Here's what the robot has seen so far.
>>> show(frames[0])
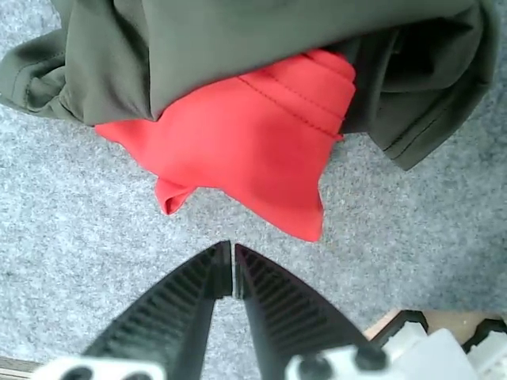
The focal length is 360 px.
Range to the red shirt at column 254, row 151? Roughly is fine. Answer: 0.14 meters, roughly.
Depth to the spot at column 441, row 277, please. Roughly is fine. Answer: 0.23 meters from the camera.
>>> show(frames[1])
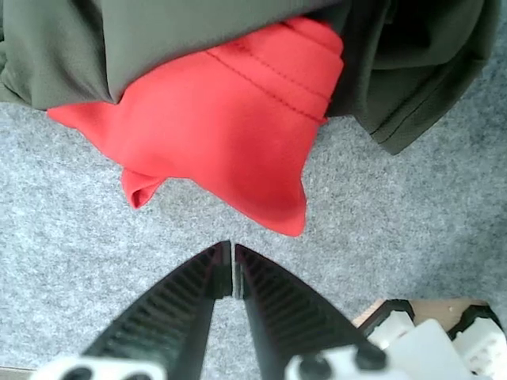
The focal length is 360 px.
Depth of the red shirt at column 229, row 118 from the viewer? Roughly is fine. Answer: 0.12 meters, roughly.
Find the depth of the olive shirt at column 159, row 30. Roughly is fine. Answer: Roughly 0.11 meters.
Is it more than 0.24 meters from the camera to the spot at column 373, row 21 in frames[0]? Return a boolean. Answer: false
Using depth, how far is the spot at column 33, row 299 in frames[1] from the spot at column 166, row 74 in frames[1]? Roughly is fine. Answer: I get 0.20 meters.
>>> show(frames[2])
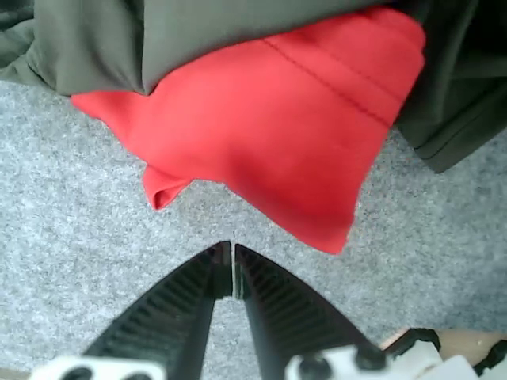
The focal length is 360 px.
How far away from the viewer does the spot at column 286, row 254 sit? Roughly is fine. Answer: 0.21 meters.
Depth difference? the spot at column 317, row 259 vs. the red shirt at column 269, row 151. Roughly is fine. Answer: My estimate is 0.10 meters.
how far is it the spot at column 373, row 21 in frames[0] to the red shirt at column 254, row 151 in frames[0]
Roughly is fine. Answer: 0.06 meters
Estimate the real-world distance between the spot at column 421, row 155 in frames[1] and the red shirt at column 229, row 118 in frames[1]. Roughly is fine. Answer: My estimate is 0.13 meters.
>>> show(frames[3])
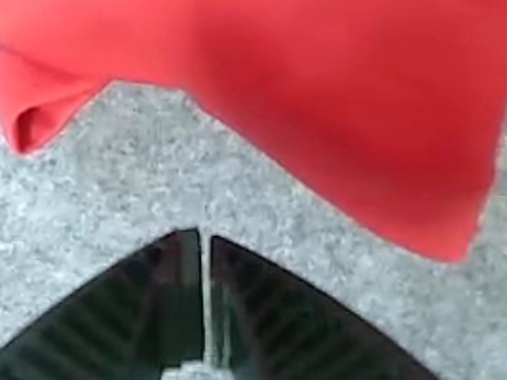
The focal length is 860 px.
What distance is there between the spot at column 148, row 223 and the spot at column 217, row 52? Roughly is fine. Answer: Just about 0.09 meters.
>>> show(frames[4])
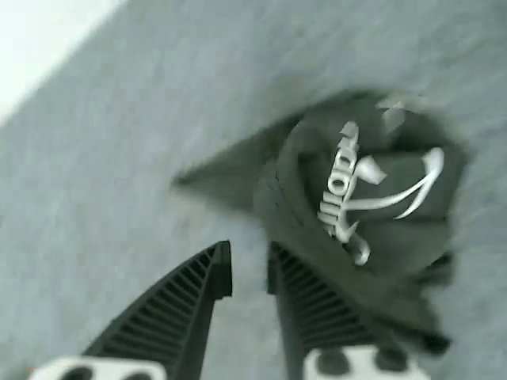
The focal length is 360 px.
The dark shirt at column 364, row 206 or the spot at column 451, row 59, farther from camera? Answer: The spot at column 451, row 59 is further away.
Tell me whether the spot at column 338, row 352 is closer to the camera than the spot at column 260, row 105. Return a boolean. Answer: true
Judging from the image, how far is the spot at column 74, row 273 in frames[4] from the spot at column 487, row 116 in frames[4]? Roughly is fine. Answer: Best guess: 0.37 meters.
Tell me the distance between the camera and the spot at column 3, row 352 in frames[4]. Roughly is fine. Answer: About 0.32 meters.
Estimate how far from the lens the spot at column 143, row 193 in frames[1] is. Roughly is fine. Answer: 0.18 meters from the camera.
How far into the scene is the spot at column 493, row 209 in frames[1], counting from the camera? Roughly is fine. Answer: That's 0.21 meters.
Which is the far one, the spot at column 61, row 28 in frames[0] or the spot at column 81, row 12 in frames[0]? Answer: It would be the spot at column 61, row 28 in frames[0].
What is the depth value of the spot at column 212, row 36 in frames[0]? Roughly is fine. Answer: That's 0.13 meters.
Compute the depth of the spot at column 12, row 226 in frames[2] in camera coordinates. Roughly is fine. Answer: Its depth is about 0.21 meters.
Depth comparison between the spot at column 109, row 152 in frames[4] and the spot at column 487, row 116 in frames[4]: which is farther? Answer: The spot at column 109, row 152 in frames[4] is further away.
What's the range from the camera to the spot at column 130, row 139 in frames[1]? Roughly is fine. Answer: Approximately 0.15 meters.
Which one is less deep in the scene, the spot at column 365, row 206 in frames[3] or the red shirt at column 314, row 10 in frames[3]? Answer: The red shirt at column 314, row 10 in frames[3] is closer to the camera.
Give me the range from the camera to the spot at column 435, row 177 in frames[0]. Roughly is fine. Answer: It's roughly 0.21 meters from the lens.
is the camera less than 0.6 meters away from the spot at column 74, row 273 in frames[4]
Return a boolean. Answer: true
